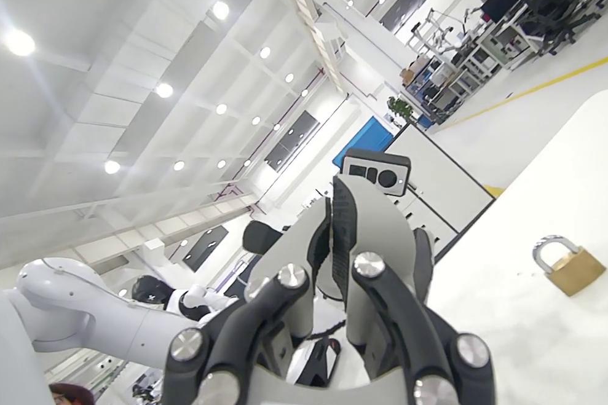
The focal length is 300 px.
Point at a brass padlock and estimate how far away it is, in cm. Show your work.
Location: (579, 267)
Opposite edges: (549, 279), (580, 246)
Size in pixels = sqrt((580 - 549)**2 + (279 - 246)**2) = 45 px
Real size ~ 4.2 cm
Depth = focal length * real size / size in pixels = 300 * 4.2 / 45 = 28.0 cm
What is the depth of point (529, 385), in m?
0.246
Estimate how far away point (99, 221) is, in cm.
522.5
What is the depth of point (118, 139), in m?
4.520
